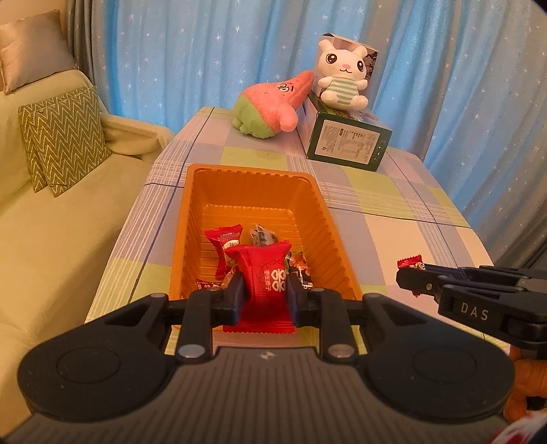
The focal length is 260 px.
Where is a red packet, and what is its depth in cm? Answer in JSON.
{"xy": [265, 313], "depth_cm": 14.1}
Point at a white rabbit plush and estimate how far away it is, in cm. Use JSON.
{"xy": [342, 70], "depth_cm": 50.6}
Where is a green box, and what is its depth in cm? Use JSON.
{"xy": [354, 139], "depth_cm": 57.7}
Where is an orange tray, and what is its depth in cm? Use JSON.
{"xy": [285, 202], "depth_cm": 45.0}
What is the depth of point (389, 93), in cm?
80.3
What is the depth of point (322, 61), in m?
0.520
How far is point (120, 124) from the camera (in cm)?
98.7
